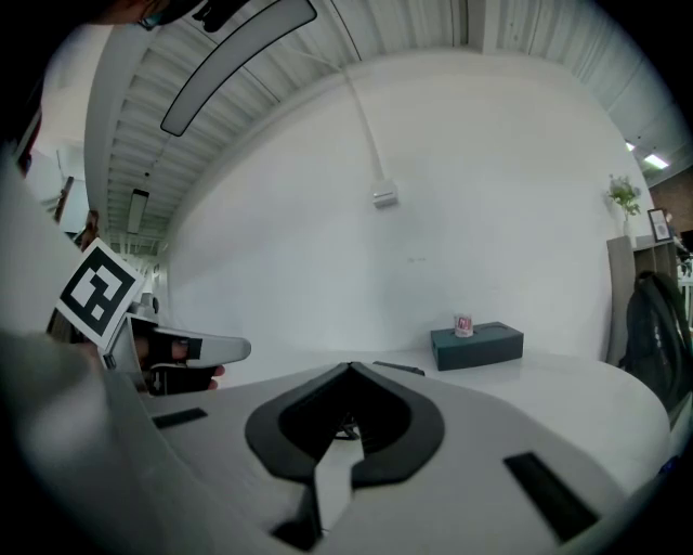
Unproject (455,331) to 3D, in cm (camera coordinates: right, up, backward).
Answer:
(31.0, -15.3, -41.7)

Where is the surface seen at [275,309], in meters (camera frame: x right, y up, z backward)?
(-0.356, -0.149, -0.748)

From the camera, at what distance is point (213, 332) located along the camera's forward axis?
0.98 m

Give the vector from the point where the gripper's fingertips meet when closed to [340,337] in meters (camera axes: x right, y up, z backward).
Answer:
(-0.026, -0.180, -0.519)

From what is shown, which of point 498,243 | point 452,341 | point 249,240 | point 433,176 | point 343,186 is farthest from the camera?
point 249,240

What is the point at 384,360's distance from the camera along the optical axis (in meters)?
0.49

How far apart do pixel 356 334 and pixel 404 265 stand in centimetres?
31.1

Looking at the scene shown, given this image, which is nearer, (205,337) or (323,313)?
(205,337)

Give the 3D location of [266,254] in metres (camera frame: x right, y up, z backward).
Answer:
(-0.418, 0.126, -0.778)

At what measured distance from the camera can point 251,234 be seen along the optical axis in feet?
2.72

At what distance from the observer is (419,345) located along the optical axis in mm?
522

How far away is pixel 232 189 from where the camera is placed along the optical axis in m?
0.95

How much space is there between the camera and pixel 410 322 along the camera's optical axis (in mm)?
536

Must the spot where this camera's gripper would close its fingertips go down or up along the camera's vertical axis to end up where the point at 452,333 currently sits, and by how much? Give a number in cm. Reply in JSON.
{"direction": "down", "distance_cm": 11.2}

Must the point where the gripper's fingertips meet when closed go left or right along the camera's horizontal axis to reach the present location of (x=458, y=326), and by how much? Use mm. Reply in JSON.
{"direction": "right", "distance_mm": 313}

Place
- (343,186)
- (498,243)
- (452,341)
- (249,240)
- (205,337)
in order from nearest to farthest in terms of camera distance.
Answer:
(205,337) < (452,341) < (498,243) < (343,186) < (249,240)

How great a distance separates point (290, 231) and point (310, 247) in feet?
0.47

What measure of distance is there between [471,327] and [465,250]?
0.829 ft

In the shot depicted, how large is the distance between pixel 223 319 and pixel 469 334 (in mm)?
1300

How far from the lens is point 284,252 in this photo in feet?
2.41

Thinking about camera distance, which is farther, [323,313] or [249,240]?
[249,240]

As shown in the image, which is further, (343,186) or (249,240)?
(249,240)

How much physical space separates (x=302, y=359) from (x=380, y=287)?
417 millimetres

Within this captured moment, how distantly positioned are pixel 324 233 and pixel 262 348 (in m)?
0.68

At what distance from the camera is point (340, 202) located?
63.9 cm

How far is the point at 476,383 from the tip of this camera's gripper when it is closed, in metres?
0.38

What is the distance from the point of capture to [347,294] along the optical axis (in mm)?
620
